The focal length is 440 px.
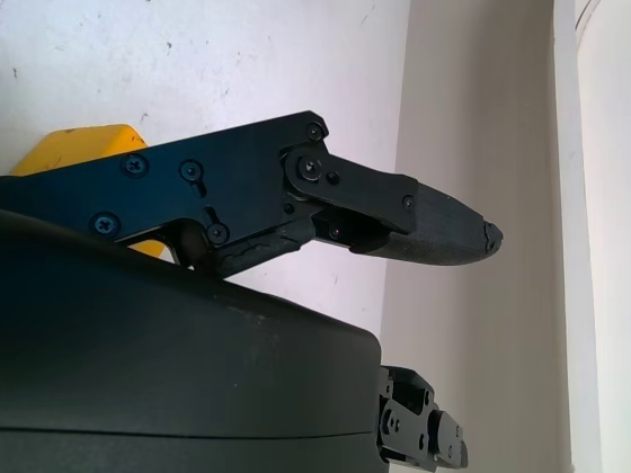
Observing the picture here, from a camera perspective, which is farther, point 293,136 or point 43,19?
point 43,19

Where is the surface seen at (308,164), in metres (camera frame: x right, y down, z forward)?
(-0.001, -0.015, 0.091)

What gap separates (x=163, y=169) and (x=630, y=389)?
2.679 feet

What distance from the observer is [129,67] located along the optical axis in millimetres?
235

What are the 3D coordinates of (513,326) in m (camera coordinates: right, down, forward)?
(0.341, 0.154, 0.745)

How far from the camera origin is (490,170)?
34.73 inches

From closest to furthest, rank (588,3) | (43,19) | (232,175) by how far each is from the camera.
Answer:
(232,175) < (43,19) < (588,3)

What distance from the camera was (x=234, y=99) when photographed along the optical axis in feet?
1.050

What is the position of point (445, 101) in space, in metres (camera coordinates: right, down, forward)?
(0.283, -0.293, 0.939)

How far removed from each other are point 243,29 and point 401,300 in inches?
22.59

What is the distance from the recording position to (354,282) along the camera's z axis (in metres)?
0.545

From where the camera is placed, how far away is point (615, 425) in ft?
2.138

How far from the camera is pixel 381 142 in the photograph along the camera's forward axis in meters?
0.651

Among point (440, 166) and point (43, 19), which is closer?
point (43, 19)

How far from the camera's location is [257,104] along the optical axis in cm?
34.7

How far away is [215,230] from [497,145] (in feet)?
3.054

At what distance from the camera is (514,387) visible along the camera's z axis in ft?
2.321

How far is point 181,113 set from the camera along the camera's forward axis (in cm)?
27.1

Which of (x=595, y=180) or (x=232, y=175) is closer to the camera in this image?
(x=232, y=175)

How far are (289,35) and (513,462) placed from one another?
0.681 meters

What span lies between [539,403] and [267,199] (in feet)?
2.464

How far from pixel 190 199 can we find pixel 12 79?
0.154m

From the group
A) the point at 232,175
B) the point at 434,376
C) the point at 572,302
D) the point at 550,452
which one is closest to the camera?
the point at 232,175
